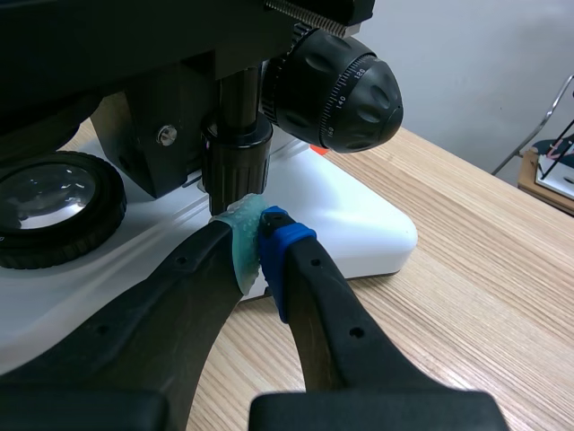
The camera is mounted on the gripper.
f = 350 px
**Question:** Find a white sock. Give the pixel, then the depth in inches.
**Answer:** I don't see a white sock.

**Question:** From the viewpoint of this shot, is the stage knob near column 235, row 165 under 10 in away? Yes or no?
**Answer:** yes

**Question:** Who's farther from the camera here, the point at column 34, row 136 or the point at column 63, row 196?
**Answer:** The point at column 63, row 196 is further away.

